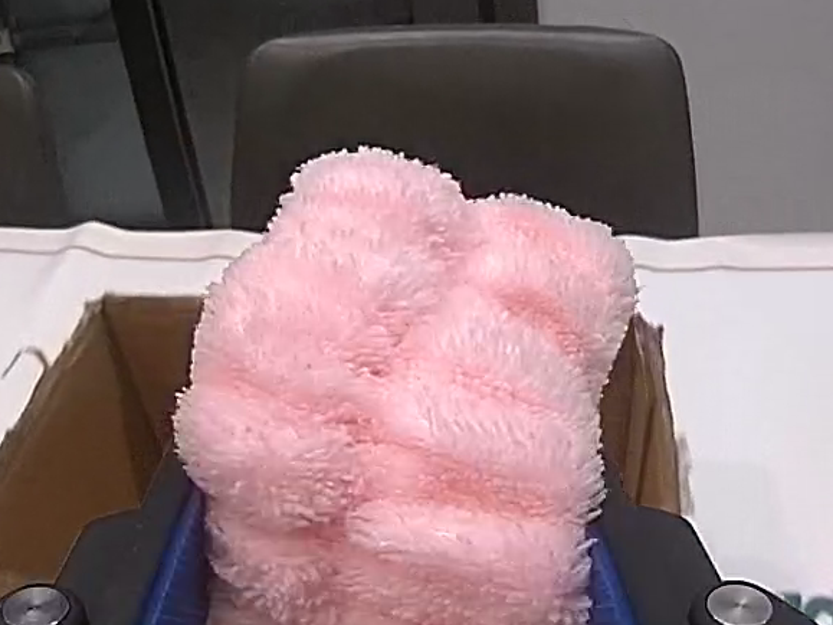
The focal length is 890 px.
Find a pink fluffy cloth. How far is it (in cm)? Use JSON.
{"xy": [389, 412], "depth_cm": 9.8}
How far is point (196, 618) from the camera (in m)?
0.10
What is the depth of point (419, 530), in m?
0.09
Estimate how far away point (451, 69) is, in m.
0.69
